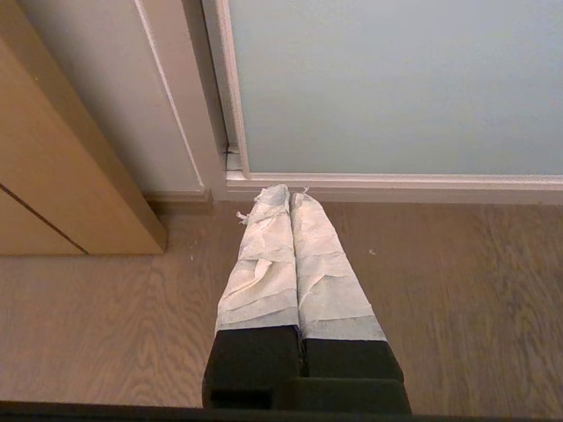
distance from camera to the surface at <269, 34> (centimetres)	47
estimated 3D distance, the surface at <556, 342> to the surface at <126, 77> (centimetres)	84
depth of the surface at <37, 232> (centimetres)	62
distance from camera to the surface at <420, 194> (centimetres)	81
less depth (the surface at <131, 297> vs the surface at <126, 77>)	surface at <126, 77>
distance from the surface at <96, 227> to the surface at <37, 232> (centimetres)	12
range to the surface at <556, 342> (centimetres)	71
3D distance between the surface at <420, 194> and the surface at <269, 34> (centimetres)	50
